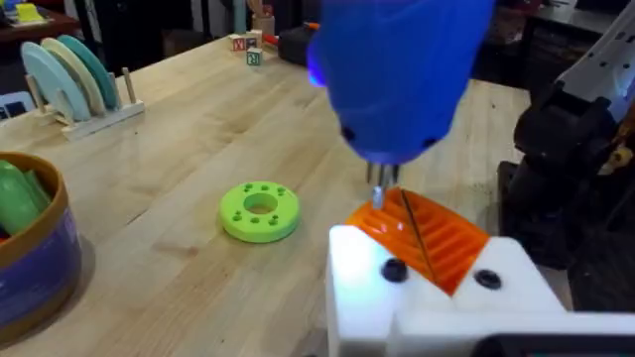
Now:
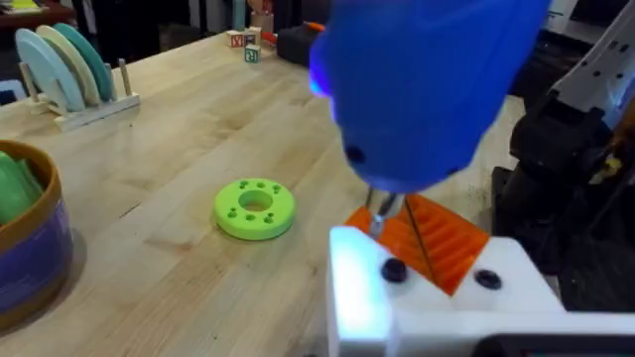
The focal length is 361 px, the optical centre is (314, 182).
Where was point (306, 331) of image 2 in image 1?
[312, 331]
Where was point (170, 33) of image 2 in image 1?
[174, 39]
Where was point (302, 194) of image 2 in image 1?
[306, 196]
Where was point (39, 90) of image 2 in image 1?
[45, 101]
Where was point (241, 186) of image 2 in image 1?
[246, 190]
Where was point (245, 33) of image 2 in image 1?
[247, 36]
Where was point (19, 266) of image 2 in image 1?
[29, 275]
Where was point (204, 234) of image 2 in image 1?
[210, 238]
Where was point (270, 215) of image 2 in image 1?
[274, 217]
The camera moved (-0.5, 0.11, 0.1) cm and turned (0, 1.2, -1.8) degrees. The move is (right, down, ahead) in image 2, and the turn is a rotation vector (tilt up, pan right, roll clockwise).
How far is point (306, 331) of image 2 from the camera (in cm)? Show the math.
Same point in image 1: (312, 331)
Lens distortion: small
Corrected for the turn = (312, 331) rotated by (0, -1.2, 1.8) degrees = (300, 331)
Disparity in x = 300 - 306 = -6 px, too small to triangulate
Depth ≈ 30.6 cm
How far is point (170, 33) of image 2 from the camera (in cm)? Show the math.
Same point in image 1: (174, 39)
Lens distortion: small
Corrected for the turn = (174, 39) rotated by (0, -1.2, 1.8) degrees = (170, 33)
Disparity in x = 170 - 170 = 0 px, too small to triangulate
Depth ≈ 226.4 cm
